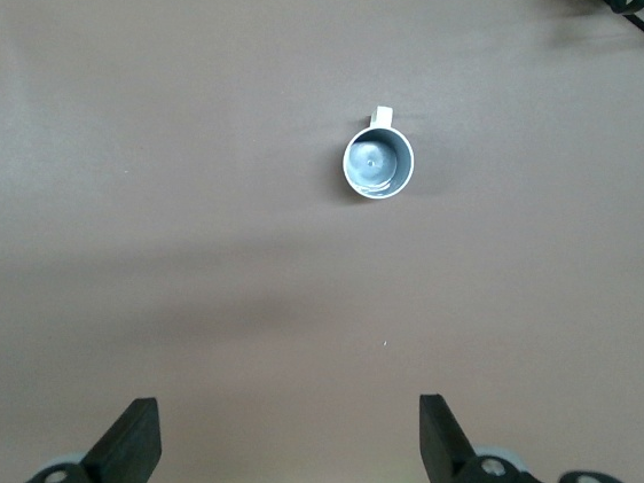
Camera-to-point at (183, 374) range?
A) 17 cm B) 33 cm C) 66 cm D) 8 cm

C

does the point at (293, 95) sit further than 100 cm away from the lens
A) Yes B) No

B

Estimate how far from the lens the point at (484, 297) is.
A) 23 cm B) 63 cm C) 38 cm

B

